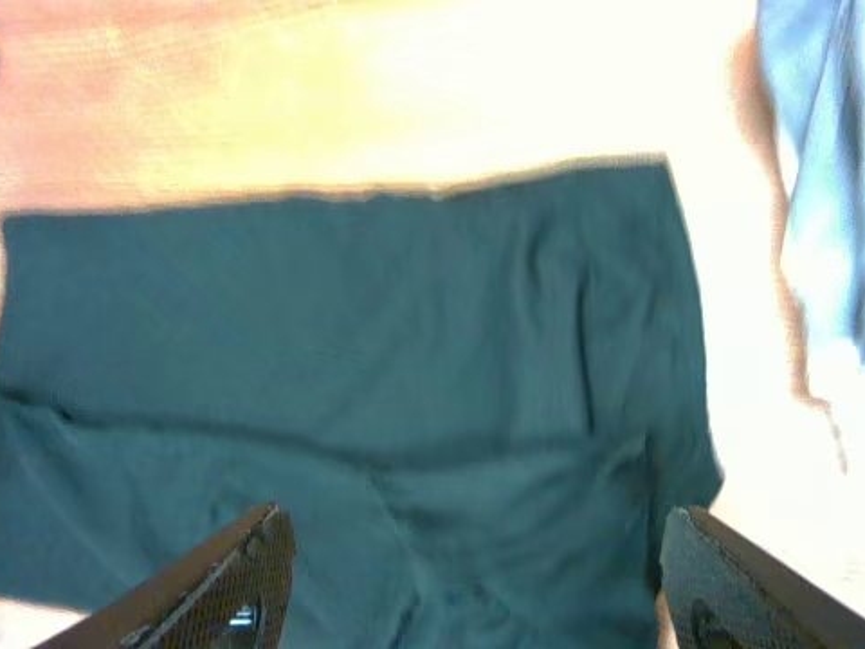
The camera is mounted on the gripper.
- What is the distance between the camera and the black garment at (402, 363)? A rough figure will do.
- 15 inches
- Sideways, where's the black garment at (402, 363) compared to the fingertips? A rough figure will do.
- left by 2 inches
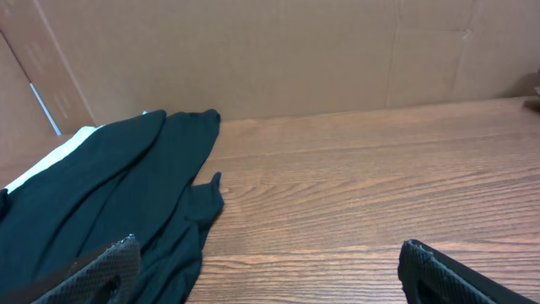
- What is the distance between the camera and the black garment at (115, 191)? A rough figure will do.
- 15 inches
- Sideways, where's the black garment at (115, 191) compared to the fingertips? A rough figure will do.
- left by 8 inches
